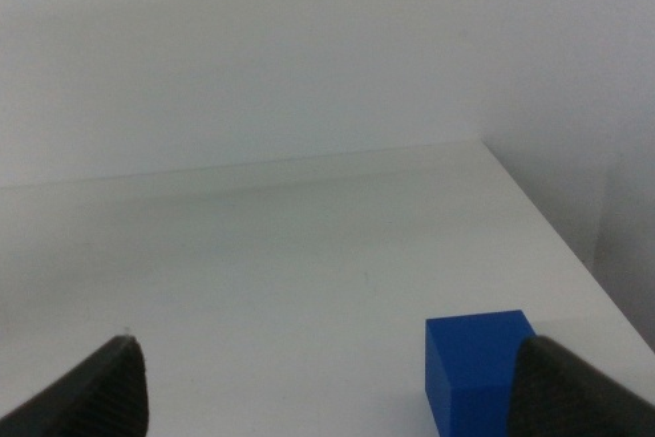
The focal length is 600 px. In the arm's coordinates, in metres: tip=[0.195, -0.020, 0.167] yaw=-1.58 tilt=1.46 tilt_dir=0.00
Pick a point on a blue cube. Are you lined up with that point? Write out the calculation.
Blue cube: pixel (478, 379)
Spot straight below the gripper: below the image
Offset right in the image ~ 0.065 m
Offset up in the image ~ 0.118 m
Image right, in the arm's axes = (cos(yaw), sin(yaw)) = (cos(-1.58), sin(-1.58)) = (-0.009, -1.000)
Image up, in the arm's axes = (-sin(yaw), cos(yaw)) = (1.000, -0.009)
Move = offset right * image right + offset up * image up = 0.065 * (-0.009, -1.000) + 0.118 * (1.000, -0.009) = (0.117, -0.066) m
New position = tip + move = (0.195, -0.020) + (0.117, -0.066) = (0.312, -0.086) m
Distance to move = sqrt(0.117**2 + (-0.066)**2) = 0.134 m
Lined up (within 0.02 m)? 0.134 >= 0.02, so no
